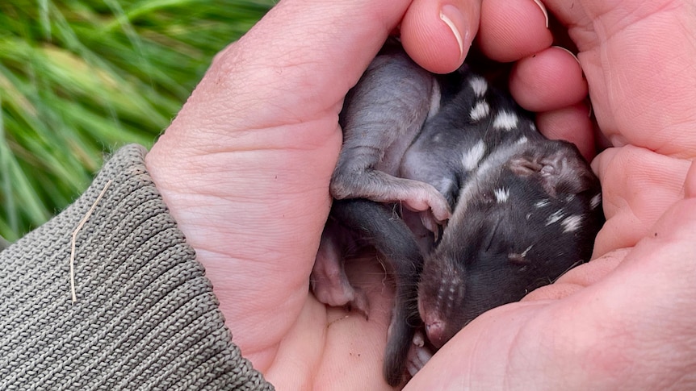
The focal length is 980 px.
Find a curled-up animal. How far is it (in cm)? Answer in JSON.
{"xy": [450, 202], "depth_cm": 21.3}
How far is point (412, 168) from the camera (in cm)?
21.5
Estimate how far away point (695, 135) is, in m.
0.18
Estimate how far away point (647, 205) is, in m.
0.18
